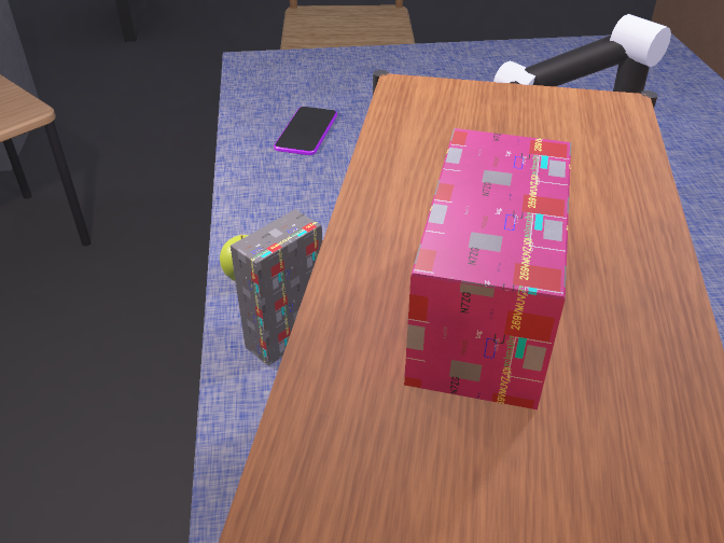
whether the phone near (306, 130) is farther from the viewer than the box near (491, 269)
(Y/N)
Y
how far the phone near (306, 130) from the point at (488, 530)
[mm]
1053
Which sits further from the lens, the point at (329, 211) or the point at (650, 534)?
point at (329, 211)
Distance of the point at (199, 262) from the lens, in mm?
2208
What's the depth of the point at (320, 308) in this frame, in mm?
373
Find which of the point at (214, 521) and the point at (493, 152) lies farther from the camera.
point at (214, 521)
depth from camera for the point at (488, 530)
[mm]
278
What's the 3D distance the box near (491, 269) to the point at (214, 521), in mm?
514
